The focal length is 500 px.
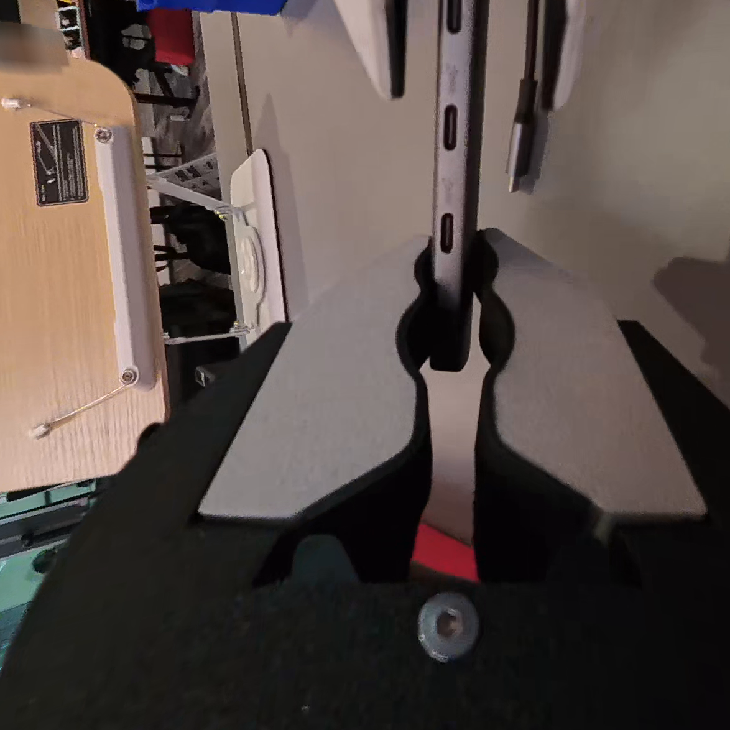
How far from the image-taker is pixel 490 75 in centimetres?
19.2

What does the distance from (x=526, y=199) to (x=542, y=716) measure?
0.18m

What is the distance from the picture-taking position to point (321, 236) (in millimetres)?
400

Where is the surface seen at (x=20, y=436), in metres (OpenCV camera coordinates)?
(-0.261, 0.045, 0.469)

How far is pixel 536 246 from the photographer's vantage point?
0.19 metres

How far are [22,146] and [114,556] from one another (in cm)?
48.9

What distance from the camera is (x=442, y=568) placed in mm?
258

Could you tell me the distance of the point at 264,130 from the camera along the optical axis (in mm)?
485

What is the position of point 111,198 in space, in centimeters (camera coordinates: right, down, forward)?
(-19.0, -13.6, 41.5)

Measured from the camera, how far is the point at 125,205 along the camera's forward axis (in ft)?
1.39

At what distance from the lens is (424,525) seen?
315 millimetres

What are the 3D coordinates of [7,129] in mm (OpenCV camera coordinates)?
(-284, -199, 440)

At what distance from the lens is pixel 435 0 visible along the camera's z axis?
0.22 metres

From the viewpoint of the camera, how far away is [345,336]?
0.308 feet
